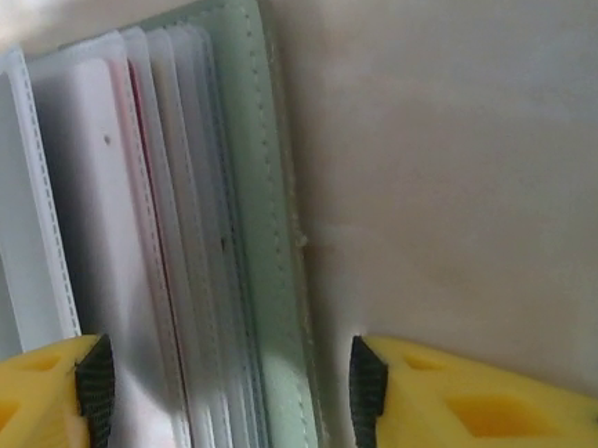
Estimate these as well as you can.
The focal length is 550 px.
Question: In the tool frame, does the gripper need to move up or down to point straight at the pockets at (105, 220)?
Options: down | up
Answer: up

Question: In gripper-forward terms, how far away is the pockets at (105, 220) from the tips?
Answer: 1.1 cm

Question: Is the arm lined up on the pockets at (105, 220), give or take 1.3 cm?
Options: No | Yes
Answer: No

